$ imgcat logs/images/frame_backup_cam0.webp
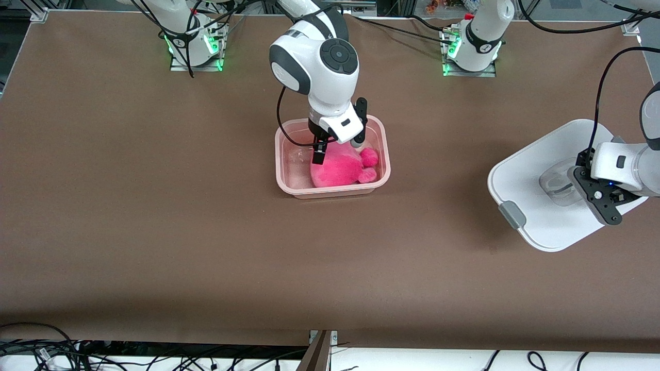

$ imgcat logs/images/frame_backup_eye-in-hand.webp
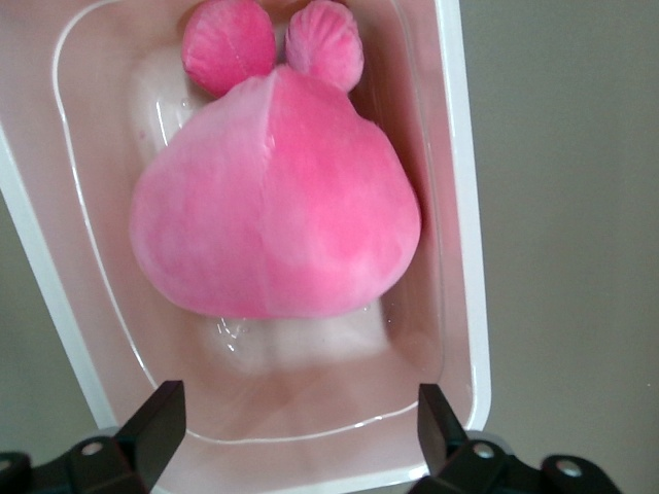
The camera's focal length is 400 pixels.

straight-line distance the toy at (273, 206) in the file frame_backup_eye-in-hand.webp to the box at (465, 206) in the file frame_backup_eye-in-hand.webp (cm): 10.2
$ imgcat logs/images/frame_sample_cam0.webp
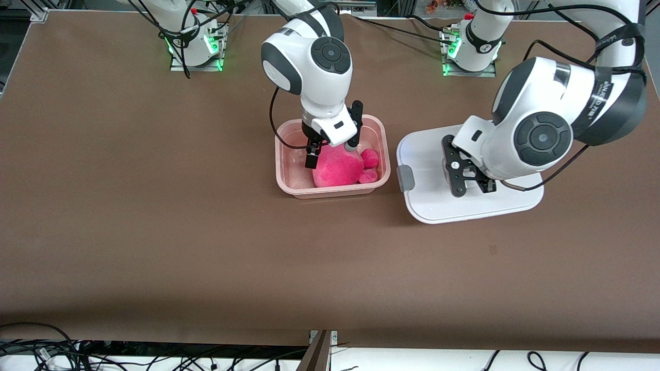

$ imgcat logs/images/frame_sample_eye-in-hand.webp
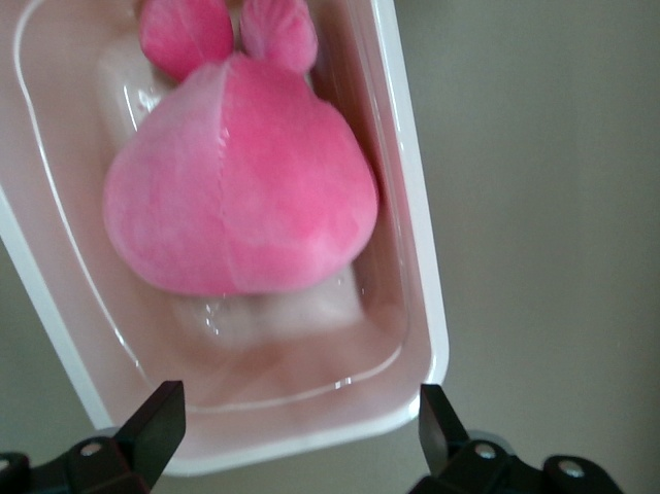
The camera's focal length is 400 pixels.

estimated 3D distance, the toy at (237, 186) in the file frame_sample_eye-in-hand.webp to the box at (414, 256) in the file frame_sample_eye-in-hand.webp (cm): 11.5
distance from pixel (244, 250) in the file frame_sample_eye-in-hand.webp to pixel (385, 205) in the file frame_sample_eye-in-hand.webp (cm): 10.8
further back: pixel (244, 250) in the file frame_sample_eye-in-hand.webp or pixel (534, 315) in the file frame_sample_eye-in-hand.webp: pixel (534, 315) in the file frame_sample_eye-in-hand.webp
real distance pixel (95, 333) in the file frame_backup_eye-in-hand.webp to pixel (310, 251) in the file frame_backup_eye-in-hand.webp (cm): 13.5
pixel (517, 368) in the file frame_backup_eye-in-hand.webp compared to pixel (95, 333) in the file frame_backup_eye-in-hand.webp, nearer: pixel (95, 333) in the file frame_backup_eye-in-hand.webp
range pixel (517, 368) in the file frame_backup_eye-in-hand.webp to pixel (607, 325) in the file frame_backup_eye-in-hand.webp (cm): 9.8
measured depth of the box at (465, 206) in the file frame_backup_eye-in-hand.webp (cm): 21.2
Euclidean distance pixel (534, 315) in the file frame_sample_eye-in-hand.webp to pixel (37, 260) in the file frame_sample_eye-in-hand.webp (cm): 43.0
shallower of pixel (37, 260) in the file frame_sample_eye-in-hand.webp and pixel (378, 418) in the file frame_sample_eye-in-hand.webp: pixel (37, 260) in the file frame_sample_eye-in-hand.webp
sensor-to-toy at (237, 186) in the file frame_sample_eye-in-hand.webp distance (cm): 22.2
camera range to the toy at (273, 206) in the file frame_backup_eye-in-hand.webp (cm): 20.5
